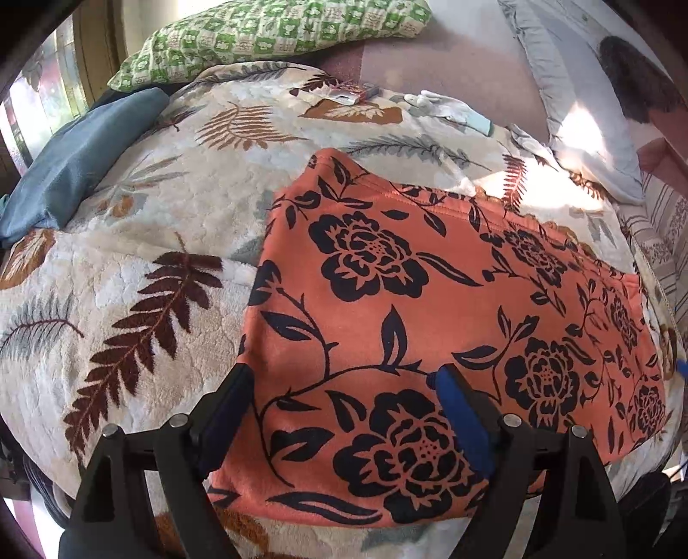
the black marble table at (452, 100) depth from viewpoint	not visible
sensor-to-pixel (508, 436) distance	0.062 m
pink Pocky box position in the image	no pink Pocky box in view
